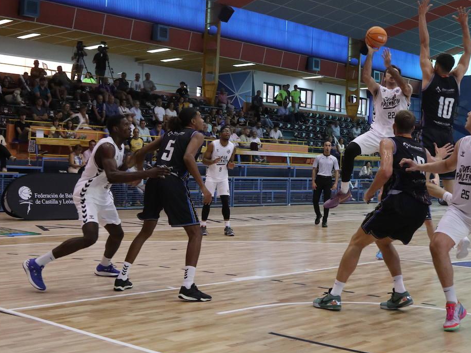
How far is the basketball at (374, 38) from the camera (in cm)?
718.0
